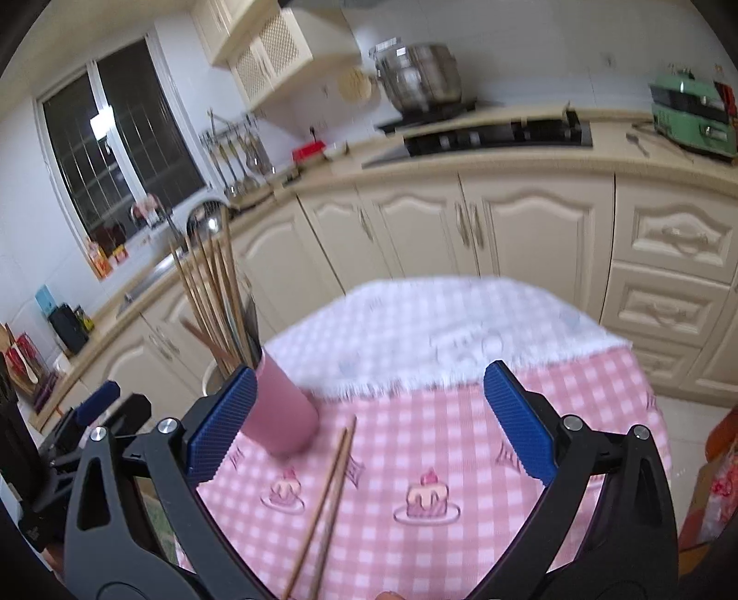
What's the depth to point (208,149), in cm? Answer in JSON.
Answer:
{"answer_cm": 137.2}
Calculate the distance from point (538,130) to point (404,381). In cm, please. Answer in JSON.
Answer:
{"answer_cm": 81.9}
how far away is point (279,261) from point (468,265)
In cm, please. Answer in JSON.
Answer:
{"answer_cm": 82.4}
